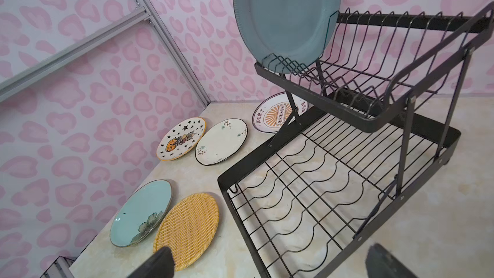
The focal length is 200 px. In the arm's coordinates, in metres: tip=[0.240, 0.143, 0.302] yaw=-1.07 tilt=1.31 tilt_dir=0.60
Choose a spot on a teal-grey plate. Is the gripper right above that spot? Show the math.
Teal-grey plate: pixel (287, 17)
Going straight down, the gripper lands: below the picture
Error right in the picture ≈ 0.044 m
Error up in the picture ≈ 0.370 m
Picture right, in the arm's axes = (cos(yaw), sin(yaw)) = (cos(-1.07), sin(-1.07)) = (0.480, -0.877)
Picture up, in the arm's axes = (-sin(yaw), cos(yaw)) = (0.877, 0.480)
Move = error right × picture right + error up × picture up = 0.044 × (0.480, -0.877) + 0.370 × (0.877, 0.480) = (0.346, 0.139) m
New position = tip + move = (0.240, 0.143) + (0.346, 0.139) = (0.586, 0.282) m
Distance to move = √(0.346² + 0.139²) = 0.373 m
Lined up (within 0.02 m)? 0.373 ≥ 0.02, so no
